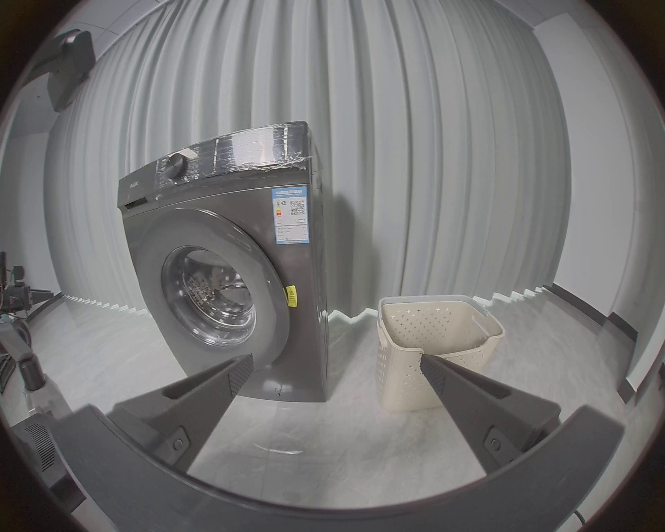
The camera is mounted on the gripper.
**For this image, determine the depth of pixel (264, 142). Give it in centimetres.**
28.4

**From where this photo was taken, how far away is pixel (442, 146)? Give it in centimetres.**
73.8

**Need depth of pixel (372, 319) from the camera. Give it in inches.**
41.4

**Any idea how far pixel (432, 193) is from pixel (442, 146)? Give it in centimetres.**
26.2

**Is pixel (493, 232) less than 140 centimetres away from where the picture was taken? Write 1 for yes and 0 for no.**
1

